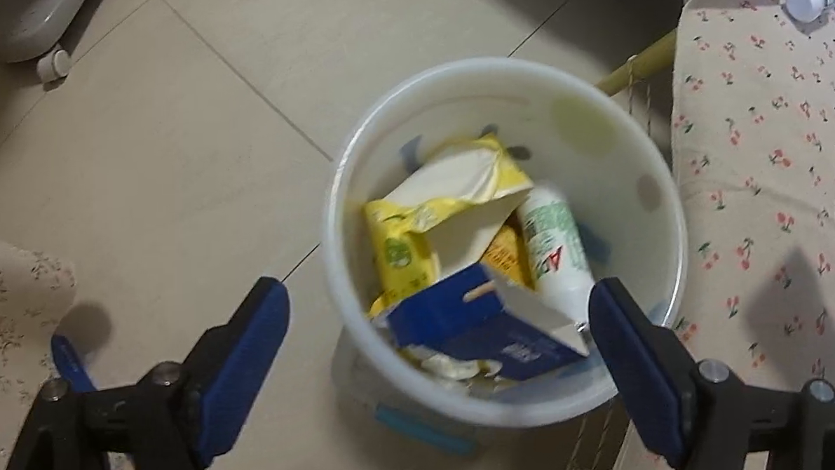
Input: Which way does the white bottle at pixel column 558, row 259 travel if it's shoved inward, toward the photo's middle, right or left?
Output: left
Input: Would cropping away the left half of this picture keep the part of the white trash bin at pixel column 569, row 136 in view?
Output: yes
